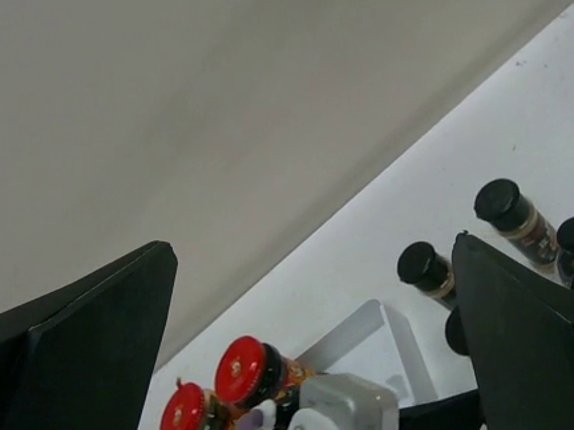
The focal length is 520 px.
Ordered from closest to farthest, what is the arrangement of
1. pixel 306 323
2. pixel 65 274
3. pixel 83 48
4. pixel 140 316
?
1. pixel 140 316
2. pixel 83 48
3. pixel 306 323
4. pixel 65 274

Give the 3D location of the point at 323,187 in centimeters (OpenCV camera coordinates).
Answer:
(5.5, -4.1, 77.5)

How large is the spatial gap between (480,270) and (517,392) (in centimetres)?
3.1

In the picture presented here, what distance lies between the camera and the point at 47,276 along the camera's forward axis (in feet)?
2.667

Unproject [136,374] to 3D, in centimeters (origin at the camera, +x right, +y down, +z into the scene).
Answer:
(-3.4, 3.7, 12.6)

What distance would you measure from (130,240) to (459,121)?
0.498 metres

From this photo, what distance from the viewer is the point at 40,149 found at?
26.83 inches

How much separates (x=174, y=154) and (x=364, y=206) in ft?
0.881

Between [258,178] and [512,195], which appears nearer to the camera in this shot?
[512,195]

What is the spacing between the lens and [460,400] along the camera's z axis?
333 mm

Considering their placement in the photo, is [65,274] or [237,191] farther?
[65,274]

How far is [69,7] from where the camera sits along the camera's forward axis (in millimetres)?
579

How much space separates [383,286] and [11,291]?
22.24 inches

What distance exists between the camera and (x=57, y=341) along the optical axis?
9.1 cm

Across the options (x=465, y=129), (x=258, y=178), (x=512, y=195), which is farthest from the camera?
(x=258, y=178)

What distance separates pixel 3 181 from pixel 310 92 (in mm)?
415

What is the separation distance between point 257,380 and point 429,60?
45.0 cm

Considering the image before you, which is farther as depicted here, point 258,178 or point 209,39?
point 258,178

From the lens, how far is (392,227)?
2.177 feet

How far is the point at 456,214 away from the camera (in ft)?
1.937

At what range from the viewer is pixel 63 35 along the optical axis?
59.6 cm

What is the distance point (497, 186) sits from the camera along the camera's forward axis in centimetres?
42.5

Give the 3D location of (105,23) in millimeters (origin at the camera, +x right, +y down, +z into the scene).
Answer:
(-205, -217, 594)
